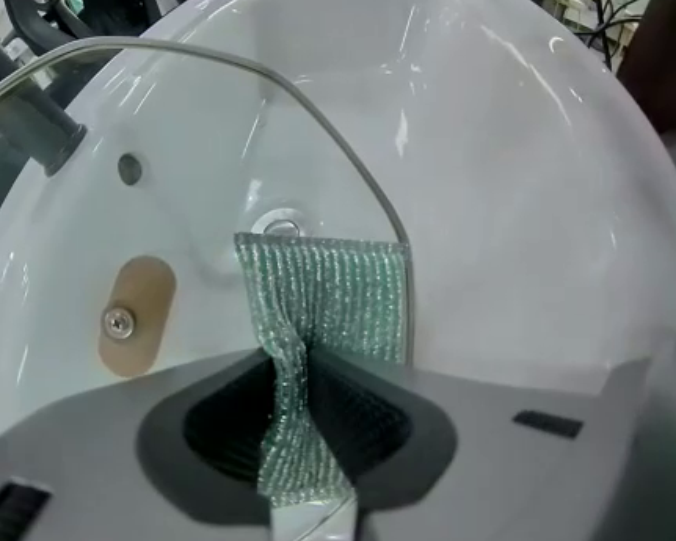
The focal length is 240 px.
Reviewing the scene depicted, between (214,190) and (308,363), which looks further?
(214,190)

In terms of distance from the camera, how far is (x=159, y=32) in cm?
13.0

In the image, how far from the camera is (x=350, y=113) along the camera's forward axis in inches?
8.31

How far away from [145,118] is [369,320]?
0.627 feet

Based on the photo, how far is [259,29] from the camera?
0.567 ft

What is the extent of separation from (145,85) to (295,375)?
21.6 centimetres

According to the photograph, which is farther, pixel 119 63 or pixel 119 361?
pixel 119 63

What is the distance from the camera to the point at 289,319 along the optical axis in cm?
11.0

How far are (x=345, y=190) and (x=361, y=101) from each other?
4.35 inches

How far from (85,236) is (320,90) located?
10.36 inches

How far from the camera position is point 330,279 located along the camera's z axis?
0.12m

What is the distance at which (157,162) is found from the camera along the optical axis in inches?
4.71

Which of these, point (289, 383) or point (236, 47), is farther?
point (236, 47)

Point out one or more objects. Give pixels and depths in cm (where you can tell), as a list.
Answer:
- lid [55, 261]
- cloth [328, 298]: 11.6 cm

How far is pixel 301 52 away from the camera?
20.1 centimetres

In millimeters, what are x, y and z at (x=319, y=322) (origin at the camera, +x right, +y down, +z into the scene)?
(-9, 25, 114)

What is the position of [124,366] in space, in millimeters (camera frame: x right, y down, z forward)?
(-112, 58, 95)

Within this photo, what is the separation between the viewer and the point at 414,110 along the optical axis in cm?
20.5
